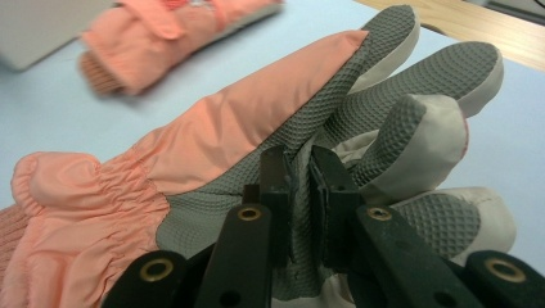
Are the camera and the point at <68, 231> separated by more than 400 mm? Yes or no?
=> no
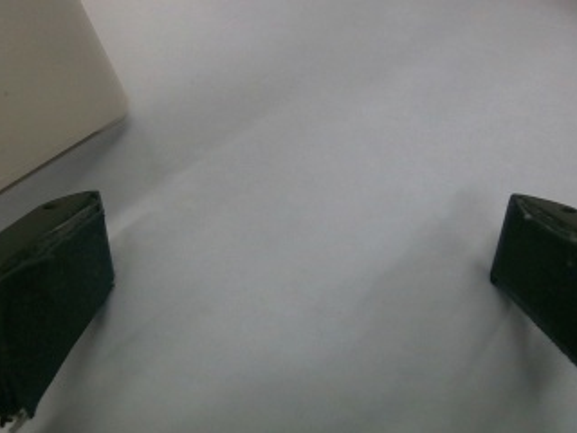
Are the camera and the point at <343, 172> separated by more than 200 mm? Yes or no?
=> no
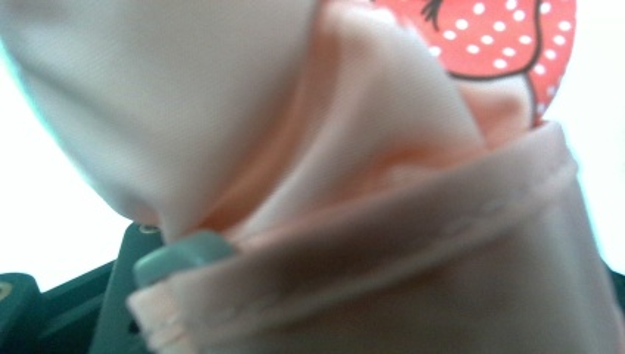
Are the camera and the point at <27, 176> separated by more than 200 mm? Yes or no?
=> yes
